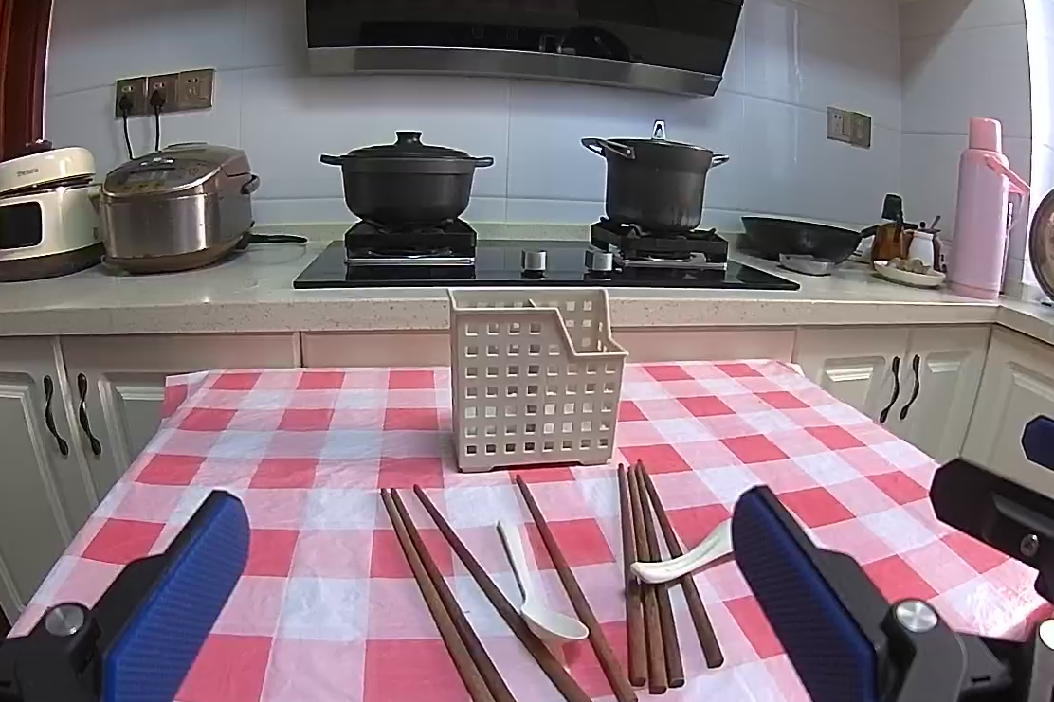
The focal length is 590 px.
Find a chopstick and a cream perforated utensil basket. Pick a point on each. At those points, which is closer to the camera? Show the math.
Chopstick: pixel (538, 651), depth ≈ 29.9 cm
Cream perforated utensil basket: pixel (538, 364), depth ≈ 48.3 cm
Comparison: 29.9 < 48.3
Closer: chopstick
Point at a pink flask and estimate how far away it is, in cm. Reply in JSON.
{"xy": [975, 236], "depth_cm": 91.3}
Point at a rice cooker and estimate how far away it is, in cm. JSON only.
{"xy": [44, 223], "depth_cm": 82.1}
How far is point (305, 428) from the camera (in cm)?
57.9
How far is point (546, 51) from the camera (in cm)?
112.2
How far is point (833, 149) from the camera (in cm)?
138.2
